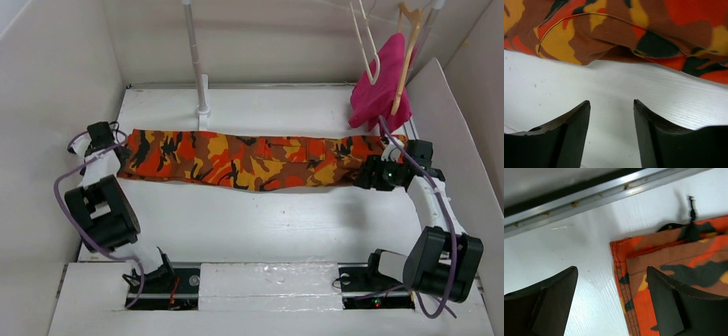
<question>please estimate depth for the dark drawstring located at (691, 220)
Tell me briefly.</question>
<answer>The dark drawstring located at (691, 220) appears at a camera distance of 174 mm.</answer>
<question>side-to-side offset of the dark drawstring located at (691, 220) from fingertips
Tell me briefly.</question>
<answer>Measured left/right from the fingertips, the dark drawstring located at (691, 220) sits 101 mm right.</answer>
